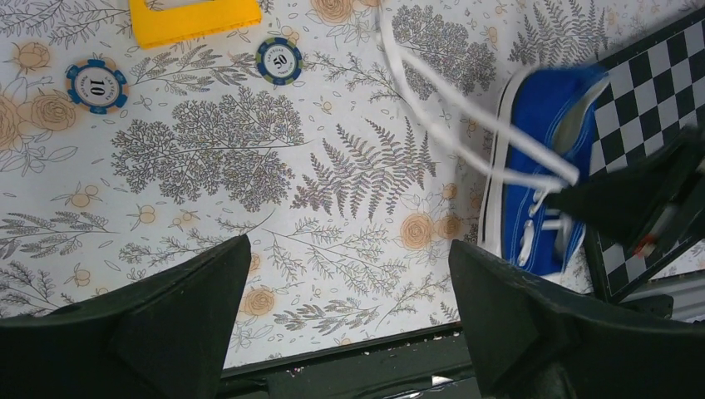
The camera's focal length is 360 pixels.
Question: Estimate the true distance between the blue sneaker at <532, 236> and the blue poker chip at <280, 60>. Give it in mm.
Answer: 296 millimetres

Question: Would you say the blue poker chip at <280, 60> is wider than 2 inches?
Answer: No

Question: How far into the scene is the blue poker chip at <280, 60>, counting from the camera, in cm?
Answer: 30.8 centimetres

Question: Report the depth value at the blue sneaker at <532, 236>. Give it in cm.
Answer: 36.1 centimetres

